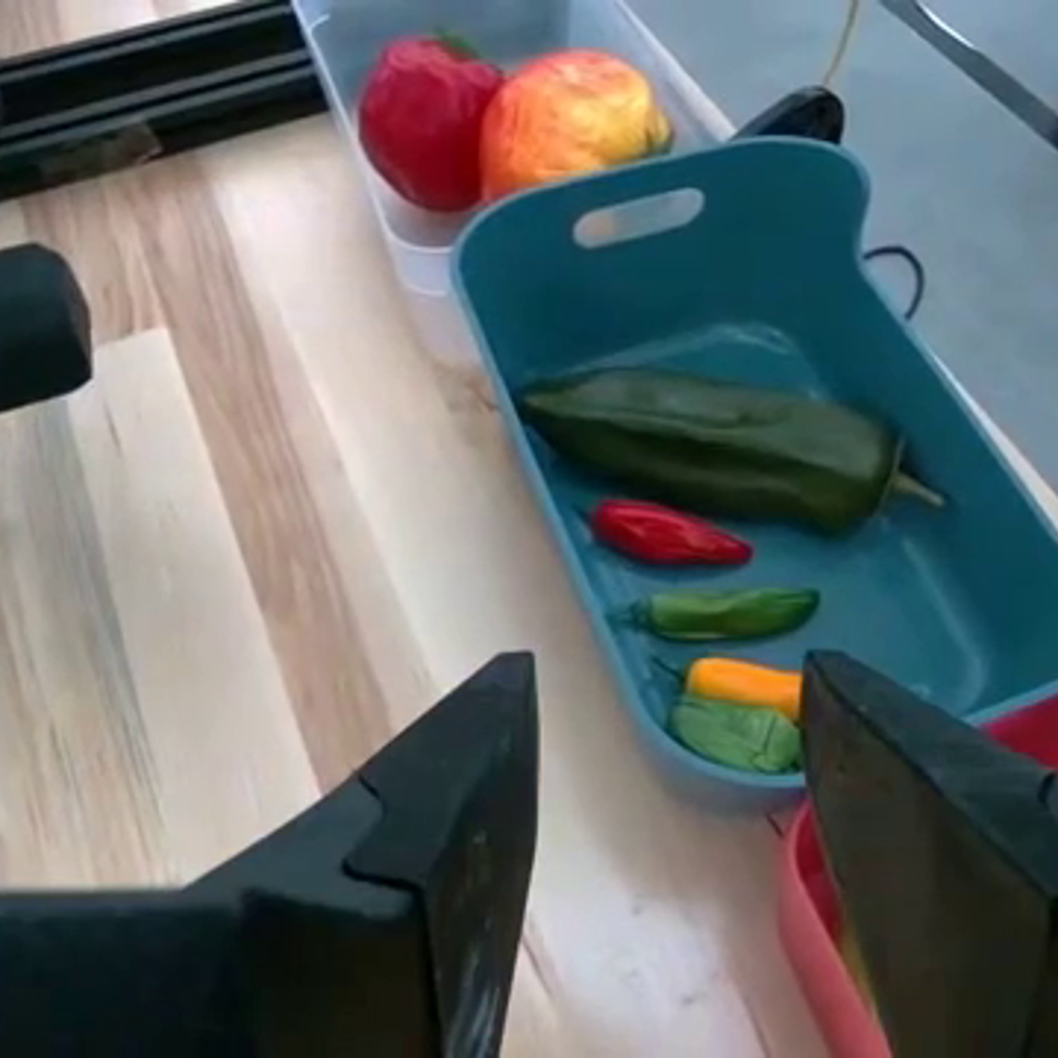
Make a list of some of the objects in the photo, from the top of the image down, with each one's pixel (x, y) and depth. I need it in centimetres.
green habanero pepper: [721, 448]; 31.5 cm
red chili pepper: [650, 533]; 32.1 cm
green chili pepper: [745, 612]; 30.7 cm
orange pepper: [733, 680]; 28.3 cm
green chili pepper: [747, 739]; 26.9 cm

